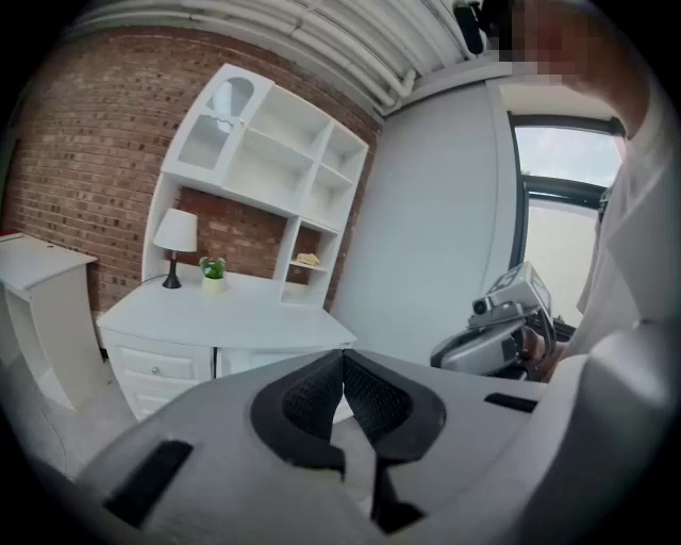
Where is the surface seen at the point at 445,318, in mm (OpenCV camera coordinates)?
(561, 255, 762)

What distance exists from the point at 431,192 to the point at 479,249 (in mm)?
494

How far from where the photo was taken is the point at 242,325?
0.563 metres

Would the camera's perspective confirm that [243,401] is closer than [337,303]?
Yes

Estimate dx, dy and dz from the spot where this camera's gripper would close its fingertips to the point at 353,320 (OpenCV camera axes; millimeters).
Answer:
(92, 345, 1151)

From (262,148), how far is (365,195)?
3.102 feet

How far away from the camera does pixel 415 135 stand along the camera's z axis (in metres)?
1.046

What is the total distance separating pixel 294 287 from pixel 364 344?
672 millimetres

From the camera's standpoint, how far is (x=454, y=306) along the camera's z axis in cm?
73.4

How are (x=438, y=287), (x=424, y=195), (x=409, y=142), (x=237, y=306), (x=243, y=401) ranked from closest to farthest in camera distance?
(x=243, y=401)
(x=237, y=306)
(x=438, y=287)
(x=424, y=195)
(x=409, y=142)

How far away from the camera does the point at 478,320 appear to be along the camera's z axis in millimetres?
157

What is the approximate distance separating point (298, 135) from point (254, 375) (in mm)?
1317

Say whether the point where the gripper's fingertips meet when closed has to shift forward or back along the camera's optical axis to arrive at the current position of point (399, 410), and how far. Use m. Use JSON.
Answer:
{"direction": "back", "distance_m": 0.056}

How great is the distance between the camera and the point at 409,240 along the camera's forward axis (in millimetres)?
1010

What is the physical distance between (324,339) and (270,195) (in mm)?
902

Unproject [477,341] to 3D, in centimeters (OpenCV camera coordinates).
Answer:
(11.4, 5.9, 10.5)

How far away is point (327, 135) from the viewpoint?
794mm

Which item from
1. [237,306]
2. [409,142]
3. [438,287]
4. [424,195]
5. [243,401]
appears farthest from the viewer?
[409,142]

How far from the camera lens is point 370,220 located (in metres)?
1.295

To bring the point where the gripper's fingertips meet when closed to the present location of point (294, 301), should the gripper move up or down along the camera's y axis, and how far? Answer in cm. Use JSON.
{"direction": "down", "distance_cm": 13.2}

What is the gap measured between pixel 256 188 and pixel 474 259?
1.298 m

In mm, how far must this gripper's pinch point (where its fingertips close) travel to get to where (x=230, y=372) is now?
591

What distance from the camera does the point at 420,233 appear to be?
95.1 centimetres

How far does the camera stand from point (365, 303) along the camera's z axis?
3.947ft

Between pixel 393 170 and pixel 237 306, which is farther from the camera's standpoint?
pixel 393 170

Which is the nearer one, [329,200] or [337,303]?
[329,200]

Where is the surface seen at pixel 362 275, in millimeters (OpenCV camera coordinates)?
(167, 28, 1274)
